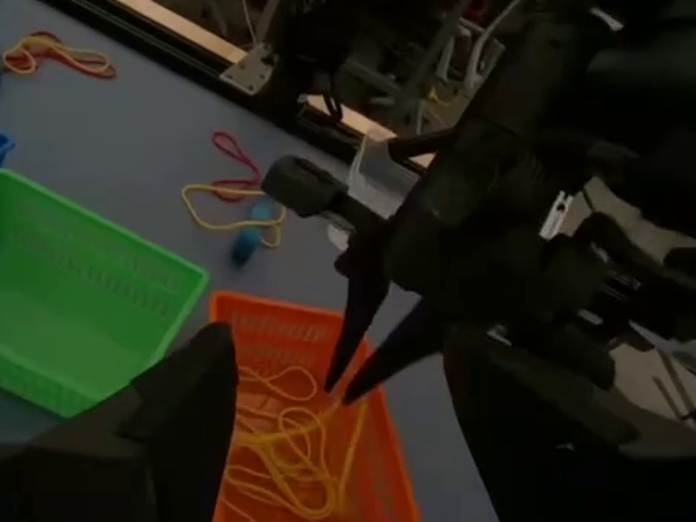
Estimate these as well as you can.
Looking through the camera, the point at (406, 121) is about 311.9 cm away.
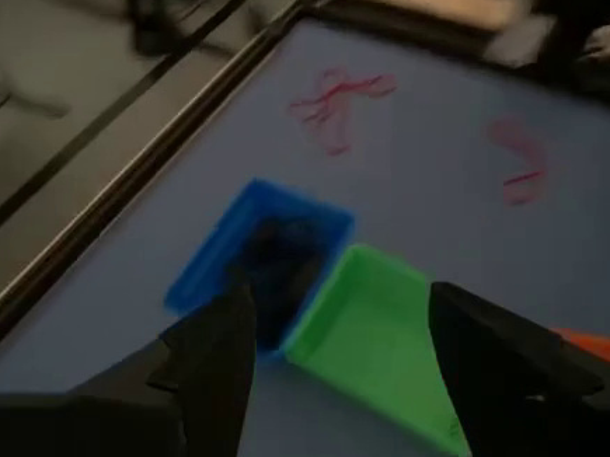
Looking through the camera, the point at (455, 38) is about 63.0 cm away.
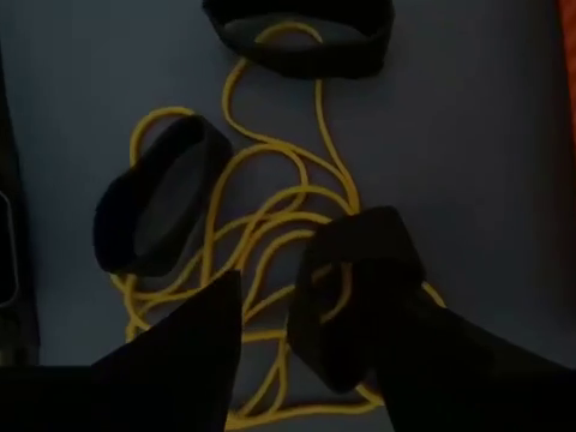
Looking through the camera, the point at (561, 217) is about 11.8 cm away.
